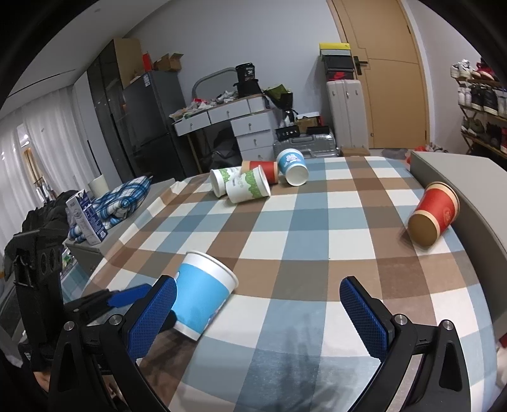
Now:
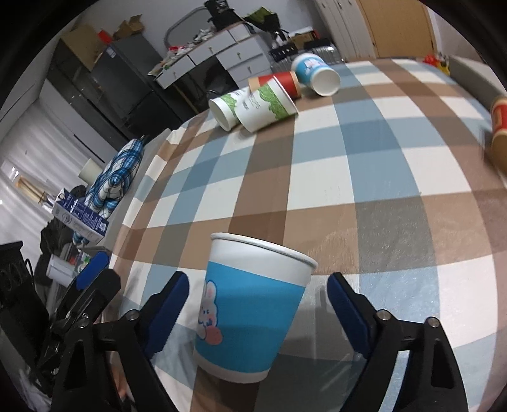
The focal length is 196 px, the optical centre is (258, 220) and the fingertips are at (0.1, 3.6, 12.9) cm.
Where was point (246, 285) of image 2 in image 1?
[199, 277]
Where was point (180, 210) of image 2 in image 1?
[168, 243]
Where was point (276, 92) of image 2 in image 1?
[256, 178]
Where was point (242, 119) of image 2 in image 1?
[229, 192]
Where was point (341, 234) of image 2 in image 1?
[266, 275]
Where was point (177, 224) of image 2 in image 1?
[164, 252]
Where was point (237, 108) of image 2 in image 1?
[228, 182]
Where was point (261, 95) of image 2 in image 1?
[246, 177]
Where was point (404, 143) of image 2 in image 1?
[333, 226]
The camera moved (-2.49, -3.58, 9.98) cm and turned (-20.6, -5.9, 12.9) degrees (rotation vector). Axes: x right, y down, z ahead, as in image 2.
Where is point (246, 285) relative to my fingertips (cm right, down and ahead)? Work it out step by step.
Same point in image 1: (199, 277)
Lens distortion: small
Corrected for the turn = (199, 277) rotated by (20.6, 5.9, -12.9) degrees = (228, 214)
Parallax in y = 214 - 285 = -71 px
Pixels from centre = 214 - 220 = -6 px
Depth = (focal length * move down - pixels from centre * move ahead) / parallax = (196 * (-3.58) - (-6) * 9.98) / (-71) = (-701.68 - (-59.88)) / (-71) = -641.8 / (-71) = 9.0 cm
Right of the camera = (x - centre x) * depth / focal length = (246 - 258) * 9.0 / 196 = -0.6 cm
Down from the camera = (y - centre y) * depth / focal length = (285 - 220) * 9.0 / 196 = 3.0 cm
From the fingertips = (right, down, depth) - fingertips = (-0.6, 3.0, 9.0) - (0.1, 3.6, 12.9) = (-0.7, -0.6, -3.9) cm
Between the fingers? maybe
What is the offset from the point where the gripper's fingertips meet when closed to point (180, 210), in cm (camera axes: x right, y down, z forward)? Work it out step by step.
Same point in image 1: (168, 243)
Lens distortion: too large to triangulate
Depth by eye ≈ 27.4 cm
Right of the camera ≈ -11.7 cm
Down from the camera ≈ -1.5 cm
From the fingertips = (right, down, depth) - fingertips = (-11.7, -1.5, 27.4) - (0.1, 3.6, 12.9) = (-11.8, -5.1, 14.5) cm
Between the fingers? no
